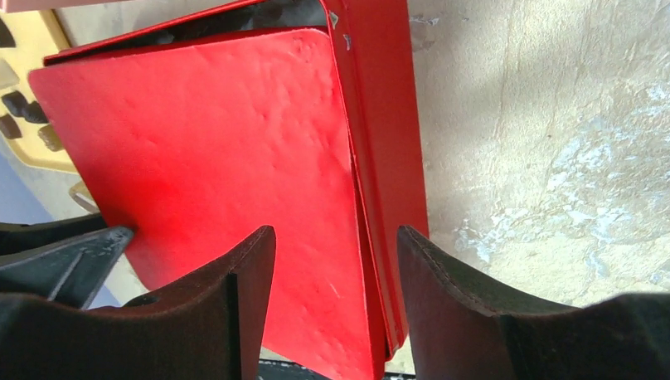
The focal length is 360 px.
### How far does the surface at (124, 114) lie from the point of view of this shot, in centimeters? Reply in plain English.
The surface at (124, 114) has a depth from the camera of 21.4 cm.

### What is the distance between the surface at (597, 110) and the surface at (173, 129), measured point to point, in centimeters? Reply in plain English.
The direct distance between the surface at (597, 110) and the surface at (173, 129) works out to 20.3 cm.

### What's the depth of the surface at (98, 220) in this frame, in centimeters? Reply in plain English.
From where the picture was taken, the surface at (98, 220) is about 30.7 cm away.

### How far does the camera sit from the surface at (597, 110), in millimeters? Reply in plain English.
The surface at (597, 110) is at a depth of 150 mm.

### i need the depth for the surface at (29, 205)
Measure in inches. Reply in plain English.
The estimated depth of the surface at (29, 205) from the camera is 27.4 in.

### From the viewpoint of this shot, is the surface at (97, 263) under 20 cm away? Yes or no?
No

